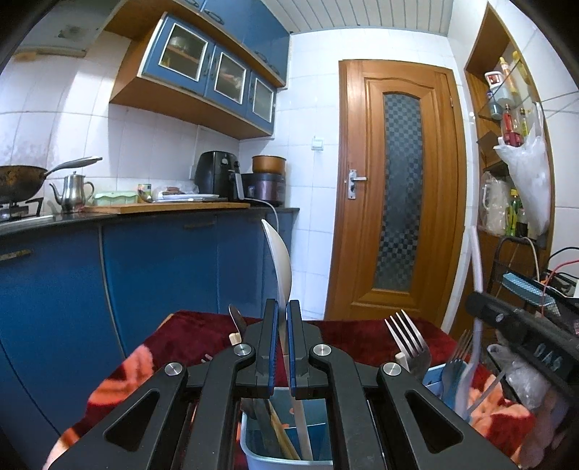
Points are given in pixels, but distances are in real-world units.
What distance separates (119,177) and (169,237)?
0.56 meters

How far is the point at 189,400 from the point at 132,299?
2.033 feet

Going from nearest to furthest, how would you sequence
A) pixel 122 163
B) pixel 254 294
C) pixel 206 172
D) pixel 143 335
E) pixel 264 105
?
pixel 143 335 → pixel 122 163 → pixel 206 172 → pixel 254 294 → pixel 264 105

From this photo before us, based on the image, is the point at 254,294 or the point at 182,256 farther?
the point at 254,294

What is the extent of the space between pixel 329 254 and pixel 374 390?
4.714 feet

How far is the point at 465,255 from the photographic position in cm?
106.4

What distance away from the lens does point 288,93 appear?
1387mm

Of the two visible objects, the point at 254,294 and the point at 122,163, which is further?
the point at 254,294

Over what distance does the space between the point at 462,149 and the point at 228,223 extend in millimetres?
1451

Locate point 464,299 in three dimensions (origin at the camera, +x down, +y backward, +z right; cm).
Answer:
(30.7, -97.1, 105.5)

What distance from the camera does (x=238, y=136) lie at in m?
1.49

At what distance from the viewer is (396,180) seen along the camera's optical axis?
1.18 meters

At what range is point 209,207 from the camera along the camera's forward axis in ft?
2.40

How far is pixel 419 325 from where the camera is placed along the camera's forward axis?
392 mm

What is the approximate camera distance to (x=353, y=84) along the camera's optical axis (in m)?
1.12

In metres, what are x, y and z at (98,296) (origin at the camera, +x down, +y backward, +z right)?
(0.127, -0.419, -0.483)

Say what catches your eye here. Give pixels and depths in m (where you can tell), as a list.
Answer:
- pale bin [253,448]
- white spoon [280,268]: 0.120 m

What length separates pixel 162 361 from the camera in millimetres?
254
